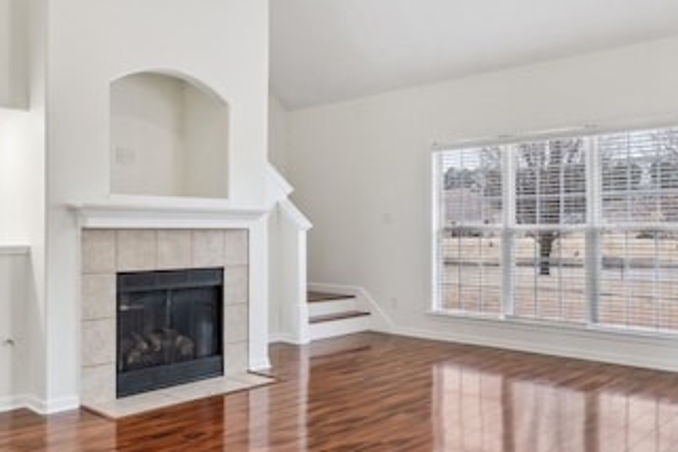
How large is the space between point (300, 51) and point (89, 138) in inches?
140

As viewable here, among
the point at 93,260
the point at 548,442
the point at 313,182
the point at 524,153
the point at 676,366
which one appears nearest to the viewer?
the point at 548,442

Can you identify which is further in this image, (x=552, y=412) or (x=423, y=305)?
(x=423, y=305)

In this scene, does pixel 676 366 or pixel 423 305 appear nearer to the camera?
pixel 676 366

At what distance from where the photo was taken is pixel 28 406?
434 cm

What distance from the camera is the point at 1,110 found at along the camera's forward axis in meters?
4.34

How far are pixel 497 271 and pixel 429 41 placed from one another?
2.40 meters

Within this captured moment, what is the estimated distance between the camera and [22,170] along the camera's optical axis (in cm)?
441

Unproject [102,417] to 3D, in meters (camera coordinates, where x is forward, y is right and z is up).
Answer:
(4.10, -1.51, -1.22)

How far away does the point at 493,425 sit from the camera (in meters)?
3.96

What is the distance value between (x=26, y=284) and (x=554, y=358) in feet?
14.7

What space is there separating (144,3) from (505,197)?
383 cm

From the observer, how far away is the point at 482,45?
248 inches

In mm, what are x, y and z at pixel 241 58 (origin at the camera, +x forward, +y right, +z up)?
(5306, -794, 1359)

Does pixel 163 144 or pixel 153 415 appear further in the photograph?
pixel 163 144

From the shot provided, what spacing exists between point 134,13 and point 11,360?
255 cm

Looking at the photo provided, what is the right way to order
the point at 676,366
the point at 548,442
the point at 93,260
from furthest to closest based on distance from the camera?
the point at 676,366
the point at 93,260
the point at 548,442

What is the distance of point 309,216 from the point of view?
8337 mm

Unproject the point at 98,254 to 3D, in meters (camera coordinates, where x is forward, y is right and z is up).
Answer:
(4.41, -1.65, -0.20)

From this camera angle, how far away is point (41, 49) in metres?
4.26

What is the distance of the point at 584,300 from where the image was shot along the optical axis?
237 inches

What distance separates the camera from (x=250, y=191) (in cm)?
537

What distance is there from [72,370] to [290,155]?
4850 mm
